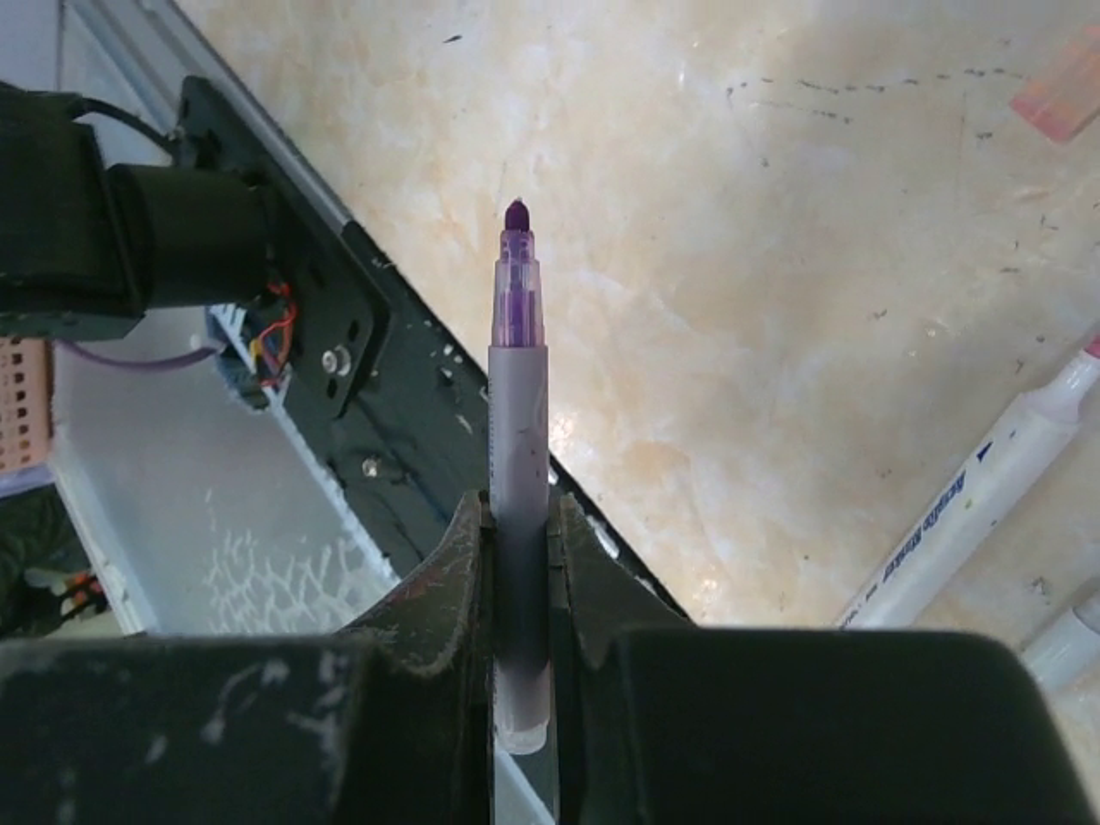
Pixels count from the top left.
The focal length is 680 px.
Could you tell me how long the purple marker is in the real world? Use mm. No need to be exact. Don't use digits.
Answer: one hundred two millimetres
What's the purple marker's width? Use mm. No need to be exact. Don't use digits.
Answer: ten millimetres
Guess how far the purple marker is from the lens. Use mm. No need to be exact. Don't use digits.
Answer: one hundred nineteen millimetres
